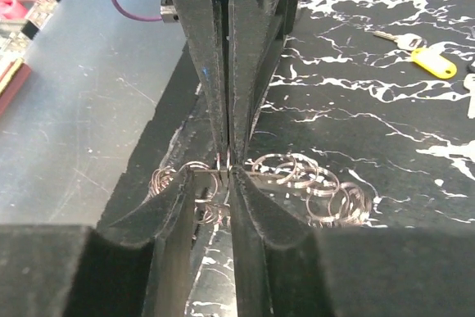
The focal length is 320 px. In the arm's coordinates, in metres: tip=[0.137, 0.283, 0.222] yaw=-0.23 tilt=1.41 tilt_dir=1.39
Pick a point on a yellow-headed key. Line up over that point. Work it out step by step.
Yellow-headed key: pixel (432, 60)
Where the gripper would land: (277, 253)
Offset right in the picture ≈ 0.194 m
Offset up in the picture ≈ 0.190 m
Picture right, in the arm's axes = (cos(yaw), sin(yaw)) = (cos(-0.23), sin(-0.23)) = (0.974, -0.228)
Picture up, in the arm's axes = (-sin(yaw), cos(yaw)) = (0.228, 0.974)
Move = offset right * picture right + offset up * picture up = 0.194 * (0.974, -0.228) + 0.190 * (0.228, 0.974) = (0.232, 0.141) m
Goal = tip + move = (0.137, 0.283) + (0.232, 0.141) = (0.369, 0.424) m
Length of the move = sqrt(0.232^2 + 0.141^2) = 0.271 m
Lined up before the move (within 0.02 m)? 0.271 >= 0.02, so no
